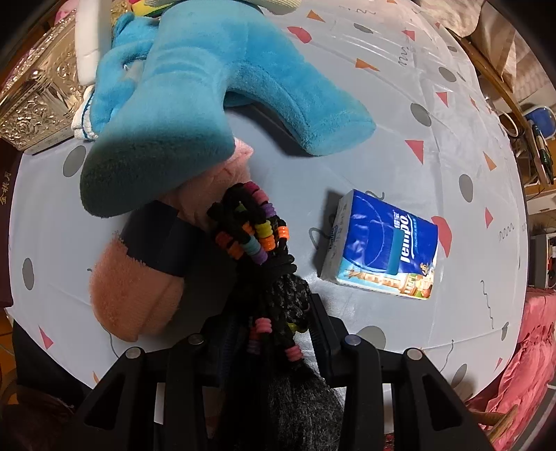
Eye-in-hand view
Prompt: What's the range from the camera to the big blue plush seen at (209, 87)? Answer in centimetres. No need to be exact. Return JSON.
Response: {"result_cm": 6}

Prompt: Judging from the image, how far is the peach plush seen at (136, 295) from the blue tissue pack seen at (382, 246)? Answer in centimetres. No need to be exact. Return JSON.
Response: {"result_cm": 13}

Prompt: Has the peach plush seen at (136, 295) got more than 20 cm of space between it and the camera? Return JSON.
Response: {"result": false}

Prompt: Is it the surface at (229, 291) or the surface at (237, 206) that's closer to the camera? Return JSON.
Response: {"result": "surface at (237, 206)"}

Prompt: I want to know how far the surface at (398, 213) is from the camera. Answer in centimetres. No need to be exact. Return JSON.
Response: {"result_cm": 11}

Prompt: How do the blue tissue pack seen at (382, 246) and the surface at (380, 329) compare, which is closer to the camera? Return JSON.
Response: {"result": "blue tissue pack seen at (382, 246)"}

